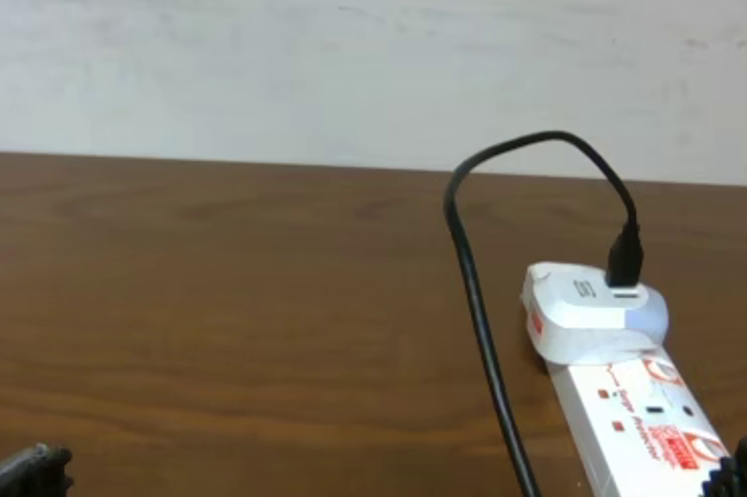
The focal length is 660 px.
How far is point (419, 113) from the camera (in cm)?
60.0
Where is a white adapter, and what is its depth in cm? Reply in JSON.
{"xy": [649, 441], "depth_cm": 29.7}
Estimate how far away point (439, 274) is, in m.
0.457
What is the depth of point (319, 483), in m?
0.299
